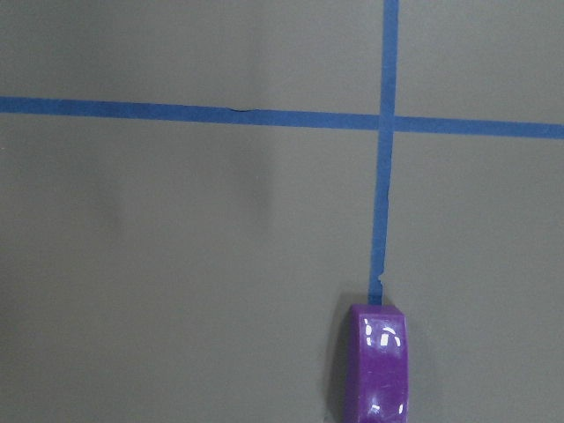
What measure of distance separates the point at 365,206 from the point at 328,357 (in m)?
0.108

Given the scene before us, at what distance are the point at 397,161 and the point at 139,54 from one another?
0.181 metres

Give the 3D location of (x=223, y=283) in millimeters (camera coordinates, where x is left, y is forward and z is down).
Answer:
(40, 276, 47)

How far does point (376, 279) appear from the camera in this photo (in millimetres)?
282

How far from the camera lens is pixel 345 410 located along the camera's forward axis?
11.23 inches

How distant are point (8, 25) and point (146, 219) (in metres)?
0.147

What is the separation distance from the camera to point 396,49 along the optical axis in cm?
26.8

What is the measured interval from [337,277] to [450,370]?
10.7 cm

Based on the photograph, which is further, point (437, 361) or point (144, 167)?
point (437, 361)

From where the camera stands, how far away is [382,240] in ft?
0.918

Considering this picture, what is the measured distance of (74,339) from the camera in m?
0.275

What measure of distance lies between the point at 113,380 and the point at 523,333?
289mm

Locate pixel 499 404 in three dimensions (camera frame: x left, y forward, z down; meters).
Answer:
(-0.157, 0.295, 0.138)

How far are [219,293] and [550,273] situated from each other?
23.2 centimetres

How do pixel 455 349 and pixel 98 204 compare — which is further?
pixel 455 349

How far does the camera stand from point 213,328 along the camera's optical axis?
0.914ft

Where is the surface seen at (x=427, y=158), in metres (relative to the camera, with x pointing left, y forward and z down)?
(-0.098, 0.276, -0.038)

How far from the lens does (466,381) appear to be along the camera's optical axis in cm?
29.2

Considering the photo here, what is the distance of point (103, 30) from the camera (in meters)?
0.257

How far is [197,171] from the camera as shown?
0.882ft
